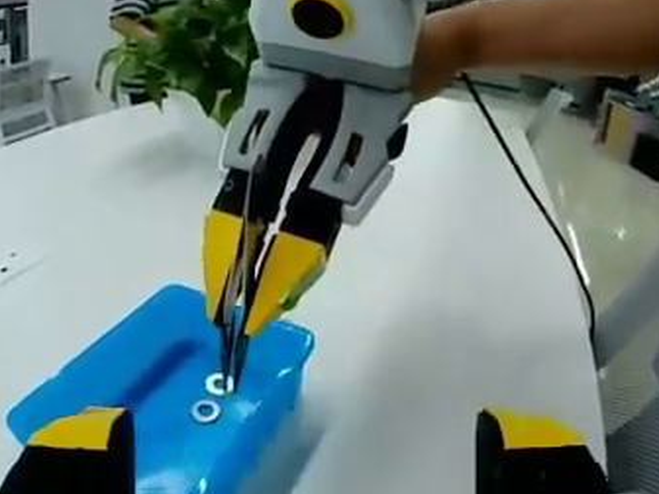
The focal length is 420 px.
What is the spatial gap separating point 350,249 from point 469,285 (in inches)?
5.52

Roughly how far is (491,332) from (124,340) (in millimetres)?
306

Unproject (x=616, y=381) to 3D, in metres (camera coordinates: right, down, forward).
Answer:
(0.280, 0.132, 0.315)

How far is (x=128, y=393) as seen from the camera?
0.253 m

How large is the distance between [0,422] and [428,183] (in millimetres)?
676

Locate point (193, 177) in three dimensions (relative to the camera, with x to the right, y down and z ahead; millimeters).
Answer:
(-219, -112, 634)

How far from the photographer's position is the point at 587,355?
1.075 ft

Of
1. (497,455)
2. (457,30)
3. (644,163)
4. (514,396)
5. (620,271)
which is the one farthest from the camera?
(644,163)

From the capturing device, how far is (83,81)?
8.178ft

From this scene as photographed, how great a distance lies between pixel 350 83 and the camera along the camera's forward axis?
0.620 ft

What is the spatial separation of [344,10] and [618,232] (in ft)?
10.650

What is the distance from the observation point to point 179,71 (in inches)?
22.67

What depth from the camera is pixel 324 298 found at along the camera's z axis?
0.387 metres

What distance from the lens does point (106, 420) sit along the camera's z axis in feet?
0.298

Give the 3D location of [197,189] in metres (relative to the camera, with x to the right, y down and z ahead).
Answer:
(-0.197, -0.086, 0.592)

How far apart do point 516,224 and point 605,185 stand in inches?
153.53

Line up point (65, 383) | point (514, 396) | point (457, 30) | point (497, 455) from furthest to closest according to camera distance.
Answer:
point (514, 396) > point (457, 30) > point (65, 383) > point (497, 455)

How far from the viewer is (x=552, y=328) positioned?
1.192ft

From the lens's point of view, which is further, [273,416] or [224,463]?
[273,416]

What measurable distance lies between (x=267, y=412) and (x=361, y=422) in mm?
76

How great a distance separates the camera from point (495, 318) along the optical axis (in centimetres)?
37.5

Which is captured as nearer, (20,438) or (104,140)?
(20,438)

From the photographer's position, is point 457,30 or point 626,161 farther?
point 626,161
